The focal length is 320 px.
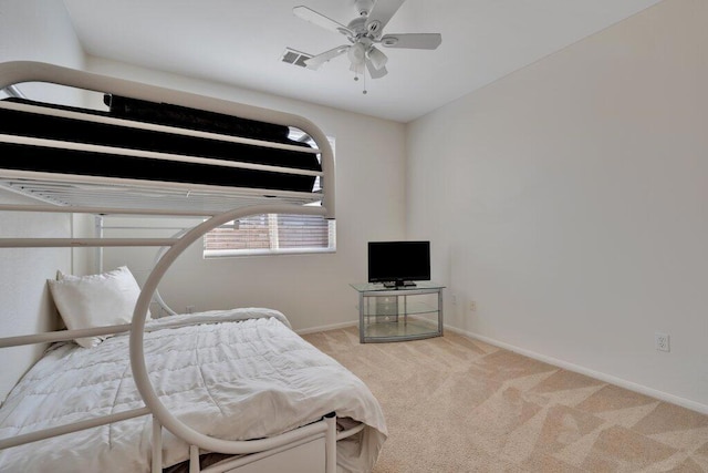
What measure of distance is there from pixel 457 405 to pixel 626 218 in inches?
69.7

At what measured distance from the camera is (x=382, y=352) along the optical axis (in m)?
2.98

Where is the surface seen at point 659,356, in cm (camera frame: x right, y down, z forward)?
(202, 79, 210)

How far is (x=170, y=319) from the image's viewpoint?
2.16 meters

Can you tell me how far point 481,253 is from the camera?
10.9 feet

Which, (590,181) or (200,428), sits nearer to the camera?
(200,428)

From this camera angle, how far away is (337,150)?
3812mm

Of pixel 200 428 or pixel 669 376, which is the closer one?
pixel 200 428

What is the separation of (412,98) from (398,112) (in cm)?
43

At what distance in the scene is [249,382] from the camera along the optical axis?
49.6 inches

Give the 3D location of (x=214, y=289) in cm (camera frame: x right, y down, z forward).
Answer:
(-136, 52, 310)

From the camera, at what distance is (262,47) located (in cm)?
253

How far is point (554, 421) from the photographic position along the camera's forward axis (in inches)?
72.8

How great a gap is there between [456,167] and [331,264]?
182cm

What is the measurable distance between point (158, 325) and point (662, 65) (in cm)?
369

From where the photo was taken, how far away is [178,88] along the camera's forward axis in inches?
116

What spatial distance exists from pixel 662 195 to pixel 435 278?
7.24 ft

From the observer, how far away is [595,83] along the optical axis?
243cm

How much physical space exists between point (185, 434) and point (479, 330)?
3038mm

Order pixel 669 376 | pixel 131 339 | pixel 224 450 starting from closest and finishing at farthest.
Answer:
pixel 131 339 → pixel 224 450 → pixel 669 376

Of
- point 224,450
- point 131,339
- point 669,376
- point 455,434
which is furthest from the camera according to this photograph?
point 669,376

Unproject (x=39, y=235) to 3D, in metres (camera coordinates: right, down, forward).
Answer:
(-1.67, -0.01, 1.69)

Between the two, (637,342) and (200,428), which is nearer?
(200,428)
